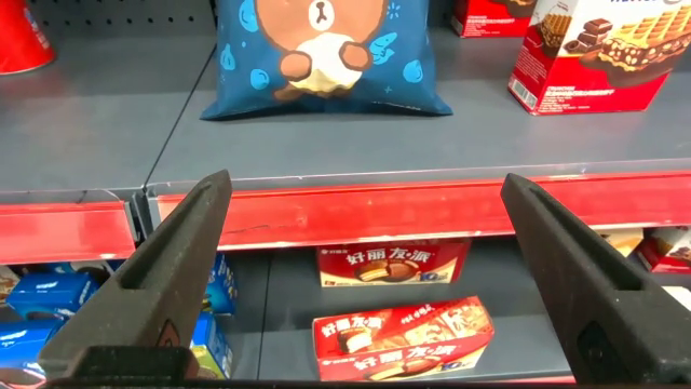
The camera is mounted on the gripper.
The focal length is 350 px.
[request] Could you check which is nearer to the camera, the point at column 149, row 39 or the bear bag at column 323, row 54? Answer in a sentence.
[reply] Weighing the point at column 149, row 39 against the bear bag at column 323, row 54 for camera distance, the nearer is the bear bag at column 323, row 54.
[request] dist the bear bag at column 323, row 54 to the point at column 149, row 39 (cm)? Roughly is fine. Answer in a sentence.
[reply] The distance from the bear bag at column 323, row 54 to the point at column 149, row 39 is 31cm.
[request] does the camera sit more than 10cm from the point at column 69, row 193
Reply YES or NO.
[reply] YES
